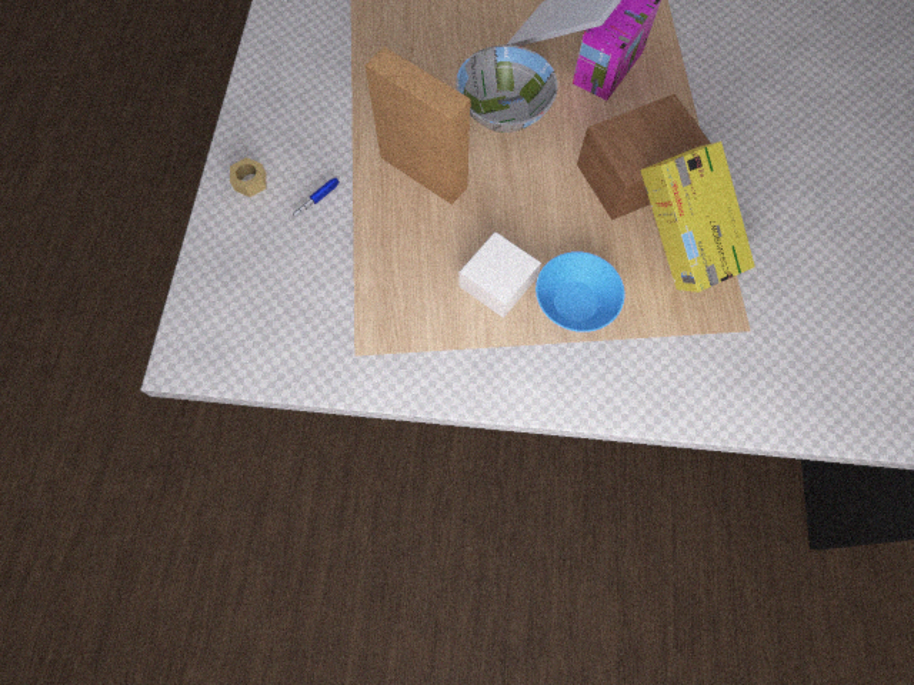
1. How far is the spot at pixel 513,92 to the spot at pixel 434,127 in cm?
22
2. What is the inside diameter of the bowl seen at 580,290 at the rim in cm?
9
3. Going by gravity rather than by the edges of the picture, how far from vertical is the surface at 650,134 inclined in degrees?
90
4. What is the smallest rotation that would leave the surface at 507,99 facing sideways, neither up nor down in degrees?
89
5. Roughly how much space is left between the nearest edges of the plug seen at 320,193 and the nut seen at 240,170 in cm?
5
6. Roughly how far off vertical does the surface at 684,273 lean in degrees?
1
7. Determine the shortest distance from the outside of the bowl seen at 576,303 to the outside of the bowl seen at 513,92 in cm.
17
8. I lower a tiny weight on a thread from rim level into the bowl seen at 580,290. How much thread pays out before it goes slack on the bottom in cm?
3
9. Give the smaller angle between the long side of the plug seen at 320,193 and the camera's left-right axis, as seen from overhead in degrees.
47
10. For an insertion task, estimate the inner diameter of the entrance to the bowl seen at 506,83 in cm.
12
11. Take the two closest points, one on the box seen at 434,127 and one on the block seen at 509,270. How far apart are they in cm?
8
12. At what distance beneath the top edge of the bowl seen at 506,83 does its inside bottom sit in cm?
5
